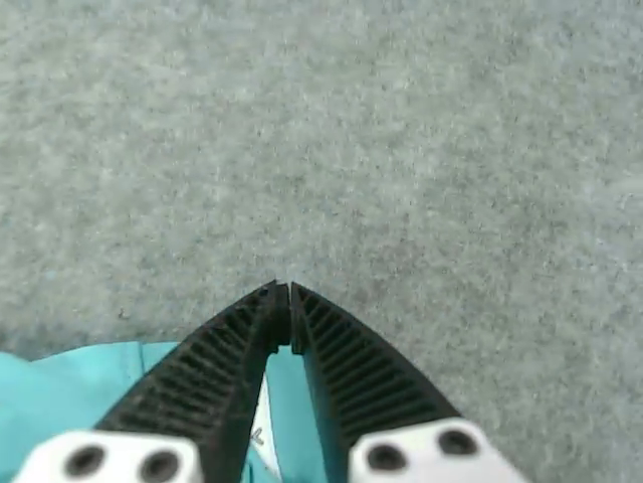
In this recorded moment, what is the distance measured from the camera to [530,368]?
6.89 inches

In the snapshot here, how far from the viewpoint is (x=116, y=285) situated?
6.20 inches

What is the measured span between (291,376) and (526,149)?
5.22 inches

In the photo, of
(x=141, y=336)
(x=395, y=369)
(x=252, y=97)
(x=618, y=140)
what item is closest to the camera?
(x=395, y=369)

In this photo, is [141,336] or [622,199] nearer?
[141,336]

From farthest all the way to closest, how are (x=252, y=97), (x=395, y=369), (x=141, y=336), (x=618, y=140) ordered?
(x=618, y=140), (x=252, y=97), (x=141, y=336), (x=395, y=369)

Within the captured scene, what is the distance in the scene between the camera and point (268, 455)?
0.489 feet

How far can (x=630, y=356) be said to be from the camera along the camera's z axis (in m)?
0.182

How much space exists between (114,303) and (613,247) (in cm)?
19.6

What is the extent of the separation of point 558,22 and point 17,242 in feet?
0.774

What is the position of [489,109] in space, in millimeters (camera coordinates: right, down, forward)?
(73, -53, 192)

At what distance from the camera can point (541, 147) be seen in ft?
0.632

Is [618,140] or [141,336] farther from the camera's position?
[618,140]

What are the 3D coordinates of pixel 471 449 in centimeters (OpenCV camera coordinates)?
(2.6, 3.6, 7.7)

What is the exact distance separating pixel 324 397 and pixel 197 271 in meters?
0.084

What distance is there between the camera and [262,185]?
171 mm

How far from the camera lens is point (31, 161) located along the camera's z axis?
16.0 cm

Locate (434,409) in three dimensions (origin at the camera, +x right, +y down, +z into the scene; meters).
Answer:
(0.022, 0.032, 0.086)

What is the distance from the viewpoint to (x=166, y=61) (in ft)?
0.570

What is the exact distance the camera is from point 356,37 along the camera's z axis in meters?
0.188

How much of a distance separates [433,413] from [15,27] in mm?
190

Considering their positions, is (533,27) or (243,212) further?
(533,27)
